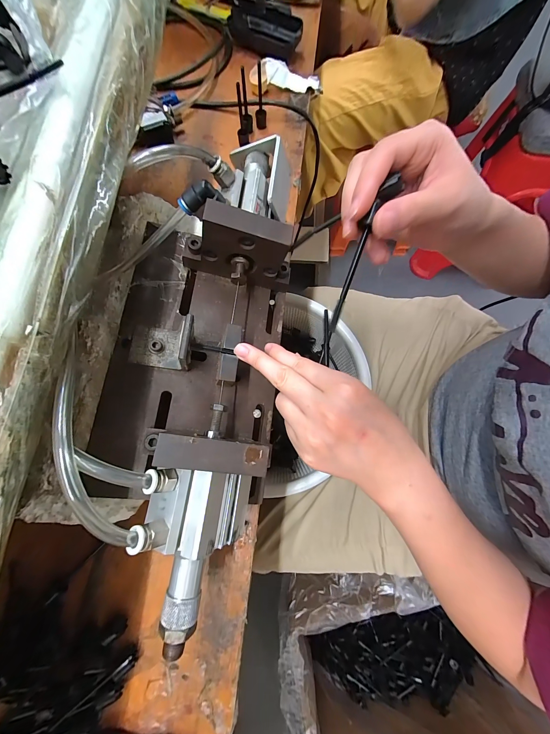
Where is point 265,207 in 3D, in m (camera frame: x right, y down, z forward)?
(-0.008, -0.139, 0.230)

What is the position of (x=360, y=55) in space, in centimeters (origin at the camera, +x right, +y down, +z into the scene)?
(17.1, -62.0, 52.9)

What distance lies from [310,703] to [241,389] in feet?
1.81

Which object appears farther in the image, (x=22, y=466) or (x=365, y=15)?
(x=365, y=15)

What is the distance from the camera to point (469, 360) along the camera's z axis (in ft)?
1.09

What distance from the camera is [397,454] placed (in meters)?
0.17

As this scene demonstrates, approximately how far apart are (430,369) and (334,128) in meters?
0.53

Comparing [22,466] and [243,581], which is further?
[243,581]

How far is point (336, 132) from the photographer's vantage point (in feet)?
1.83

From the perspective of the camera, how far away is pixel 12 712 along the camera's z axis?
0.635 feet

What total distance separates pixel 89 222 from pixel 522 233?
0.35 meters

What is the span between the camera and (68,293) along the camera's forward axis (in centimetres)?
15.5

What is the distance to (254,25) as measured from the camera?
0.41 meters

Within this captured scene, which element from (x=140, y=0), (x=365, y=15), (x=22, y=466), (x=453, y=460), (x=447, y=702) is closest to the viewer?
(x=22, y=466)

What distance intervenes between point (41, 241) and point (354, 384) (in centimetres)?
19.9

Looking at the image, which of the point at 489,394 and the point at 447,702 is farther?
the point at 447,702

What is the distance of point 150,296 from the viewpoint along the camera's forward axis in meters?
0.24

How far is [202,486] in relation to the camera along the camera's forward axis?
0.17 meters

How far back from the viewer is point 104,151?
0.17 m

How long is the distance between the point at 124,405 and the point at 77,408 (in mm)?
39

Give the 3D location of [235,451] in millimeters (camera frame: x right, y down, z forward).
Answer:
(-25, 55, 165)

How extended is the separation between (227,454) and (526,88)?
121.5 centimetres

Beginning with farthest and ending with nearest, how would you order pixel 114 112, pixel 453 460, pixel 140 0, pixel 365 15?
pixel 365 15, pixel 453 460, pixel 140 0, pixel 114 112
